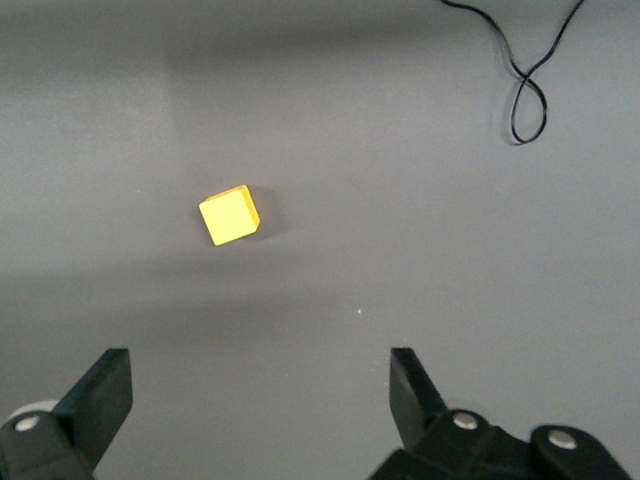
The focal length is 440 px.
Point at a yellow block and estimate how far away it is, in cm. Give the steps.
Position in the image: (230, 216)
Edges: (207, 225), (254, 206)
Size in the image = √((254 - 207)² + (225 - 206)²) = 51 px
Real size ≈ 5.6 cm
Distance from the camera = focal length × real size / size in the image = 440 × 5.6 / 51 = 48.3 cm
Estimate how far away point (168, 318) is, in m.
0.57
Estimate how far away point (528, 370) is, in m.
0.55
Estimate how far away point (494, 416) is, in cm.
56.6
